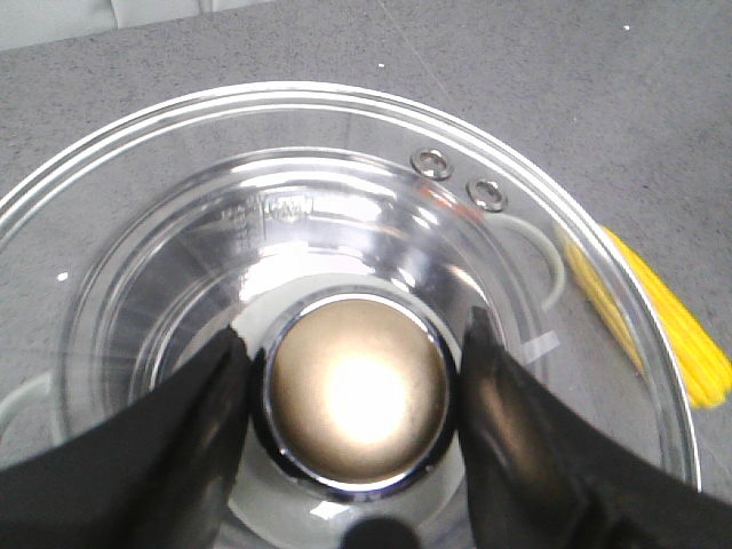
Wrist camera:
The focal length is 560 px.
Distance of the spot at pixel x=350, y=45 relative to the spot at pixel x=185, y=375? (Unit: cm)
Straight line: 55.6 cm.
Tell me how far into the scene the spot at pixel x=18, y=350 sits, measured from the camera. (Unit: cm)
It's about 38.5 cm away.
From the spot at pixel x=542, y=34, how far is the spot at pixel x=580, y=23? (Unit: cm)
Straight line: 5.9 cm.
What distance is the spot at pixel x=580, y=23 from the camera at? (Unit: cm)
I'd say 66.5 cm.
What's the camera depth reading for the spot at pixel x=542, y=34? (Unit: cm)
The depth is 64.4 cm.
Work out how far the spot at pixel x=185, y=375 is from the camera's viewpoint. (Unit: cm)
I'd estimate 9.2 cm.
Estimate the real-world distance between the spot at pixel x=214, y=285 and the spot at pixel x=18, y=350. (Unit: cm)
Somewhere around 27.6 cm.
